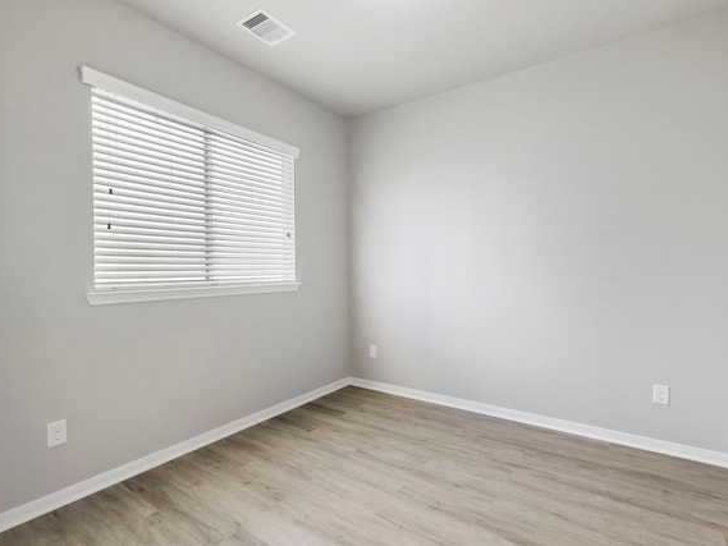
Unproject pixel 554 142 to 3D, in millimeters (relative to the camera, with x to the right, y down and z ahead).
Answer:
(1396, -955, 2765)

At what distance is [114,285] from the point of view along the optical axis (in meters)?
2.20

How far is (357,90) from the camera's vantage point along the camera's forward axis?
3.28 metres

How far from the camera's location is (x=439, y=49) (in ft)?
8.68

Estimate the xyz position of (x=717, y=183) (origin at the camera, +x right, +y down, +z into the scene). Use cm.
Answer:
(211, -54, 223)

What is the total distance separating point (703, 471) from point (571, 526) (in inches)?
43.4

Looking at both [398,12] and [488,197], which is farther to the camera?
[488,197]

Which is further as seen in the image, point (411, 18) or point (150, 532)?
point (411, 18)

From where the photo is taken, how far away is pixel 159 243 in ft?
7.85

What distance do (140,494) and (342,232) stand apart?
8.51ft

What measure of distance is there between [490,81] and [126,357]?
324 cm

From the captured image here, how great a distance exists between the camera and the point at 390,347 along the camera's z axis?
3.67m

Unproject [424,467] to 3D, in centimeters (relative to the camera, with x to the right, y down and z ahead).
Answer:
(36, 116, 229)

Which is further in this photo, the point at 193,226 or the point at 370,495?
the point at 193,226

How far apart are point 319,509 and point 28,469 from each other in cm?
141

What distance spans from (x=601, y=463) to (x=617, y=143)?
6.72 feet

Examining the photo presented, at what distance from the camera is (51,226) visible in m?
1.96

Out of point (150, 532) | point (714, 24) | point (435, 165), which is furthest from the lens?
point (435, 165)

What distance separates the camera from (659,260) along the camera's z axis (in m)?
2.39

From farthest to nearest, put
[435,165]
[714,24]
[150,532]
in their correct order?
[435,165] > [714,24] > [150,532]

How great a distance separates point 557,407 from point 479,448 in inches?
29.0

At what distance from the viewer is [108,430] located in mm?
2163

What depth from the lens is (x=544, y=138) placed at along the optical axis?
2806 millimetres
